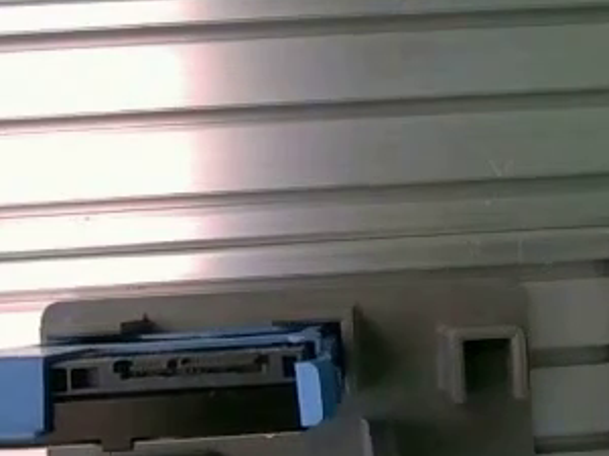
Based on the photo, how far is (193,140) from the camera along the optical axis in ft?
1.23

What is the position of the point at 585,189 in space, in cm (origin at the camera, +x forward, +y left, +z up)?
(36.4, -13.0, 1.8)

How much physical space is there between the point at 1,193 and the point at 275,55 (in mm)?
141

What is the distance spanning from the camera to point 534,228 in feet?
1.20

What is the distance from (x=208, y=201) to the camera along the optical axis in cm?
37.5

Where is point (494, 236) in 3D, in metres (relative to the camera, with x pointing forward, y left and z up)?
(0.365, -0.088, -0.004)

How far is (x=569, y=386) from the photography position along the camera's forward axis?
35.9 cm

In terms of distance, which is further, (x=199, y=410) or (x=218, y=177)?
(x=218, y=177)

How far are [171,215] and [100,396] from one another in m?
0.17

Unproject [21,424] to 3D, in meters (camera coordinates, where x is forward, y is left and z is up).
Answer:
(0.211, 0.073, -0.051)

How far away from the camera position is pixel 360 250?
1.210ft

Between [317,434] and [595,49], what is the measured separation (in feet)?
0.72

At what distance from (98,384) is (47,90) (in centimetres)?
20.6

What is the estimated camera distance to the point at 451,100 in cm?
37.0

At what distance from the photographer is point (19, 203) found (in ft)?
1.25

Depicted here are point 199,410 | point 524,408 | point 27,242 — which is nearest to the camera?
point 199,410

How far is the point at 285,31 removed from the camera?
0.38 metres

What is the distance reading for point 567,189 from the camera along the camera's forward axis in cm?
36.5

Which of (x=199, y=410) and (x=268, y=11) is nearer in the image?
(x=199, y=410)

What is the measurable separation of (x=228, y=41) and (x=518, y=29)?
0.14 m

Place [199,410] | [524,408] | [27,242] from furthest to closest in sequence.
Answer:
[27,242]
[524,408]
[199,410]

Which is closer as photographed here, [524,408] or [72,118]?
[524,408]
